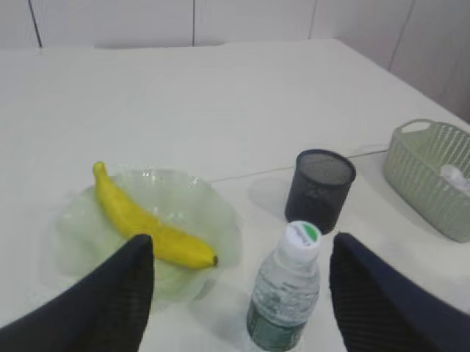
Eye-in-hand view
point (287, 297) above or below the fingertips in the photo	below
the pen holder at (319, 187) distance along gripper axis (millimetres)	335
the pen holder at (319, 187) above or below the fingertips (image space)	above
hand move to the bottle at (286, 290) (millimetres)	right: 40, down: 139 and forward: 151
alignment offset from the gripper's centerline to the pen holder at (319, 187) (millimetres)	right: 106 and down: 127
